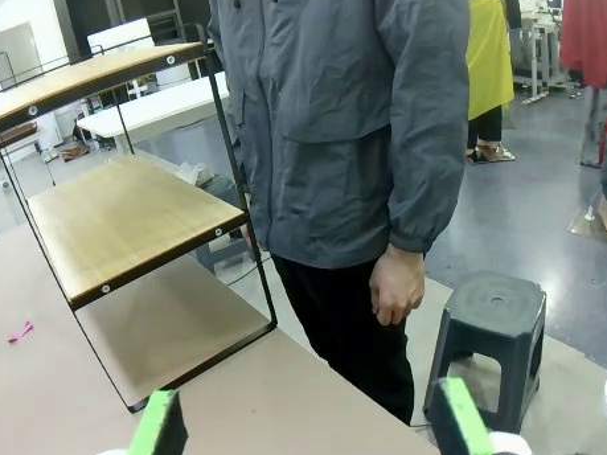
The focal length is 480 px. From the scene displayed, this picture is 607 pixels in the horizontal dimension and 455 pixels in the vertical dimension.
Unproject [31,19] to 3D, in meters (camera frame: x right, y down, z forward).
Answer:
(-3.436, -2.734, 5.011)

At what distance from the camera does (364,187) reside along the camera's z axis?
651 mm

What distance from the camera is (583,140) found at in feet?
8.371

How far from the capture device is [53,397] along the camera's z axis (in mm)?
518

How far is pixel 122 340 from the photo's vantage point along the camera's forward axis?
1.976 ft

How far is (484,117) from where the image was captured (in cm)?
293.4

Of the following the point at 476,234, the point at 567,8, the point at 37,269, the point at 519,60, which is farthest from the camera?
the point at 519,60

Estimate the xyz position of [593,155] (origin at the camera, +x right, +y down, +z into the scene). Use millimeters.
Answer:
(1754, -462, 2510)

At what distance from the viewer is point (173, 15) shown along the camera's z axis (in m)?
6.724

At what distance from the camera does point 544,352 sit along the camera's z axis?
1430 mm

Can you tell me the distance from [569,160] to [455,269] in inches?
54.80

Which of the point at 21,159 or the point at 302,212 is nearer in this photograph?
the point at 302,212

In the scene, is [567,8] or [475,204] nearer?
[567,8]

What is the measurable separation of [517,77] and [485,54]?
6.380 ft

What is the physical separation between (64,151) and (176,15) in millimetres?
2769

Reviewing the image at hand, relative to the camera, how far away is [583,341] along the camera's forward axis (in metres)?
1.427

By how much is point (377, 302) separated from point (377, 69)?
317 millimetres

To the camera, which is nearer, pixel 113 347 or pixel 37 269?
pixel 113 347

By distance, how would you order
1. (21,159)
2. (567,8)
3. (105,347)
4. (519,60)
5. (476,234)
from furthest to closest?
(21,159)
(519,60)
(476,234)
(567,8)
(105,347)

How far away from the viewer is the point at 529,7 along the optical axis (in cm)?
389.2

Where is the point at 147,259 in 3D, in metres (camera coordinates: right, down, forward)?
(-0.153, 0.031, 0.450)

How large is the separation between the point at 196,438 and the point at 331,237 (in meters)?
0.354

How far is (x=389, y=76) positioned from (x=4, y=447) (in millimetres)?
664
